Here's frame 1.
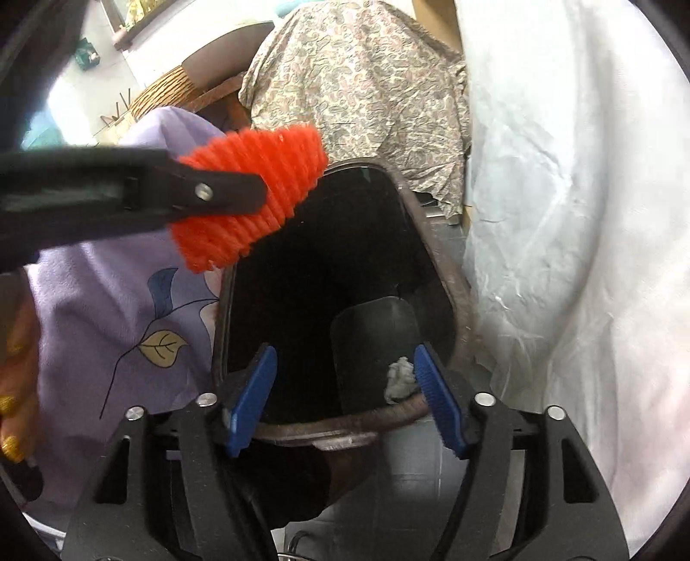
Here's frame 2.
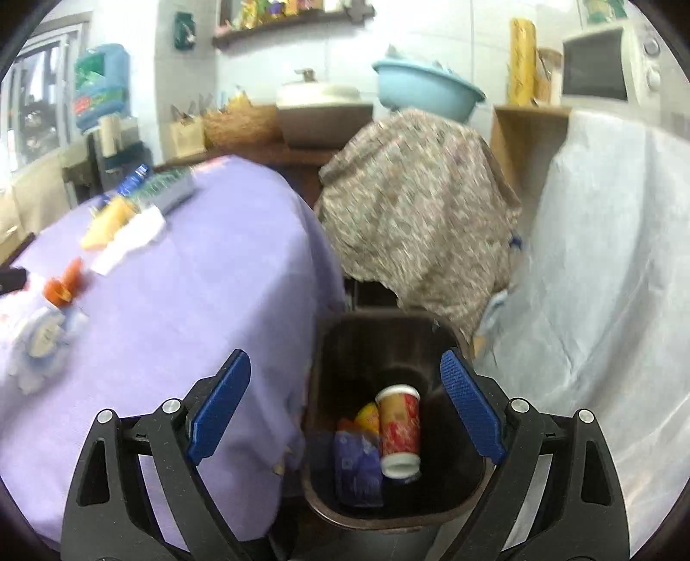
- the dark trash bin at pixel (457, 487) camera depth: 23.5 centimeters.
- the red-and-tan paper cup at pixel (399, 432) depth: 38.0 centimeters.
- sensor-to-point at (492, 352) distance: 49.8 centimeters.
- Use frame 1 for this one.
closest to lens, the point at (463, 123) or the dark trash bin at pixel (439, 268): The dark trash bin at pixel (439, 268).
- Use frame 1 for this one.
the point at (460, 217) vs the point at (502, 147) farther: The point at (460, 217).
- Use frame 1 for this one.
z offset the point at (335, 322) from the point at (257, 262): 22.2 centimeters.
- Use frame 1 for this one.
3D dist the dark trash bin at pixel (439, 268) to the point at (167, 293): 22.0 centimeters.
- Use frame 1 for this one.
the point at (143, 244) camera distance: 16.2 centimeters.
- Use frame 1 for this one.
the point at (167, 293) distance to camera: 17.7 centimeters.
